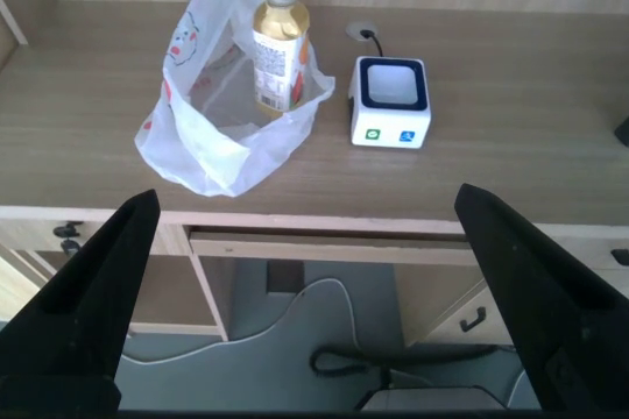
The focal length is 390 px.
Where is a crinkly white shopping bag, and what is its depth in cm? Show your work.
Position in the image: (193, 147)
Edges: (163, 63), (305, 138)
Size in pixels = √((305 − 163)² + (138 − 63)²) = 161 px
Actual size ≈ 18.9 cm
Distance from the camera = focal length × actual size ÷ size in pixels = 390 × 18.9 ÷ 161 = 45.8 cm
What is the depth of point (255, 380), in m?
1.025
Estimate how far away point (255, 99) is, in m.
0.561
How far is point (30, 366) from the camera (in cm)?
7.0
